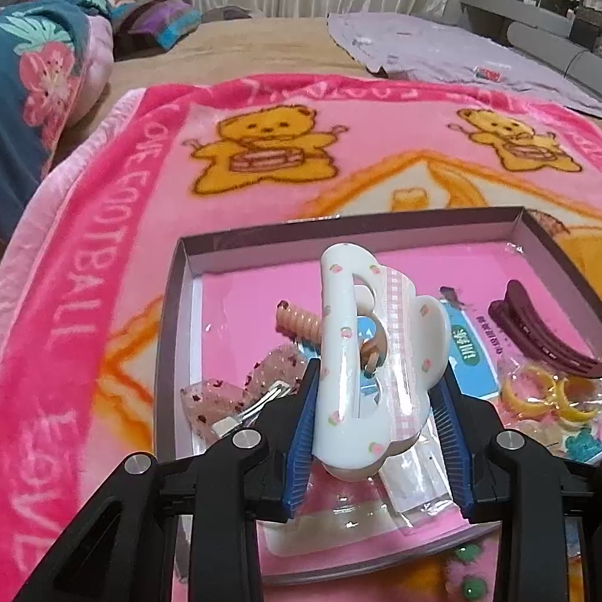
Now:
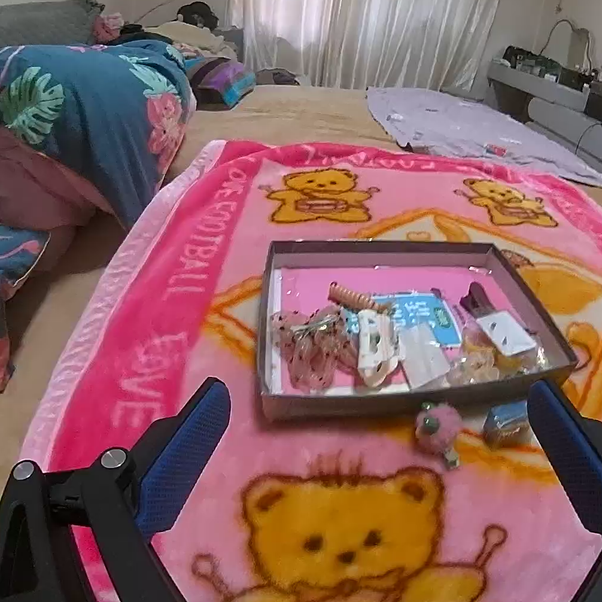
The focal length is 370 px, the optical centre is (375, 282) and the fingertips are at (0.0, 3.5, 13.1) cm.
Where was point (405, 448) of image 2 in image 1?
out of view
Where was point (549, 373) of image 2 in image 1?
out of view
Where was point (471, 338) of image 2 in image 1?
[513, 380]
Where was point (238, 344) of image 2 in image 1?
[143, 432]
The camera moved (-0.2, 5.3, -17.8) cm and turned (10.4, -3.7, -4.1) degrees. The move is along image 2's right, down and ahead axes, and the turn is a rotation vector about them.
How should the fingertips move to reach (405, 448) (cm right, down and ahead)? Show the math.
In image 1: out of view, so can't triangulate
Depth ≈ 27.9 cm
Right of the camera ≈ 2.4 cm
Down from the camera ≈ 13.6 cm
Offset = (right, down, depth) - fingertips = (2.4, 13.6, 27.9) - (0.0, 3.5, 13.1) = (2.4, 10.1, 14.8) cm
Between the fingers? no
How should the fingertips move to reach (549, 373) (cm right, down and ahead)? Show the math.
In image 1: out of view, so can't triangulate
Depth ≈ 32.0 cm
Right of the camera ≈ 16.7 cm
Down from the camera ≈ 8.7 cm
Offset = (right, down, depth) - fingertips = (16.7, 8.7, 32.0) - (0.0, 3.5, 13.1) = (16.7, 5.2, 18.9) cm
Between the fingers? no
